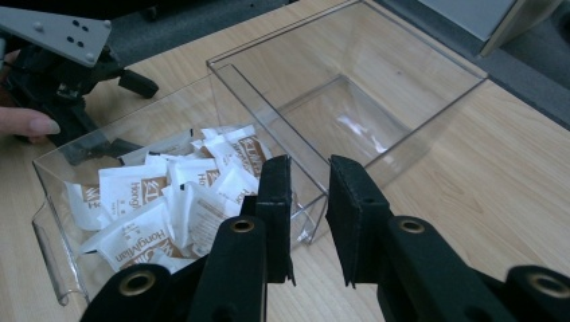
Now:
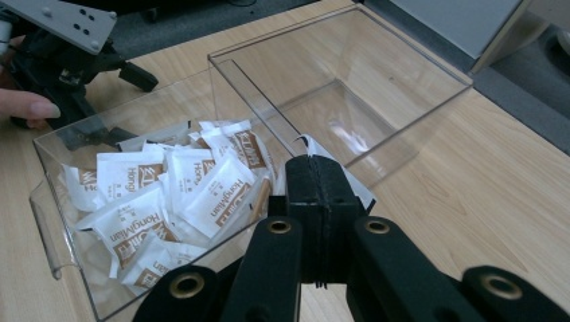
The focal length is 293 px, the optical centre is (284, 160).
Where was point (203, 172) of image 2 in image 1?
[208, 183]
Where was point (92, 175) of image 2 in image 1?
[95, 191]
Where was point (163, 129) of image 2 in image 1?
[166, 139]
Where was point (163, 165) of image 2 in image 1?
[166, 178]
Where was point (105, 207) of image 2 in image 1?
[109, 226]
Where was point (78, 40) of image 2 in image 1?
[73, 54]
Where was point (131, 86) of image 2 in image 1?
[131, 94]
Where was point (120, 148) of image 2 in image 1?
[122, 161]
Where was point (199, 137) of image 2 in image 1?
[202, 145]
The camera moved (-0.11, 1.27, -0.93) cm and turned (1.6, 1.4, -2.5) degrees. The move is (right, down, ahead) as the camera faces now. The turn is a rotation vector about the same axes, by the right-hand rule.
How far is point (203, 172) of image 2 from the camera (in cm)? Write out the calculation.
In image 1: (208, 183)
Lens distortion: small
With the camera's turn undone = (208, 183) rotated by (-1.6, -1.4, 2.5) degrees = (199, 188)
Disparity in y = 188 - 172 = 16 px
Pixels from centre = 188 - 160 = 28 px
Depth = (focal length × move down - pixels from centre × move ahead) / disparity = (293 × 1.27 - 28 × (-0.93)) / 16 = (372.11 - (-26.04)) / 16 = 398.15 / 16 = 24.9 cm
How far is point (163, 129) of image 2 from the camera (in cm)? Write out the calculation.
In image 1: (166, 139)
Lens distortion: small
With the camera's turn undone = (166, 139) rotated by (-1.6, -1.4, 2.5) degrees = (159, 142)
Disparity in y = 142 - 129 = 13 px
Pixels from centre = 142 - 160 = -18 px
Depth = (focal length × move down - pixels from centre × move ahead) / disparity = (293 × 1.27 - (-18) × (-0.93)) / 13 = (372.11 - 16.74) / 13 = 355.37 / 13 = 27.3 cm
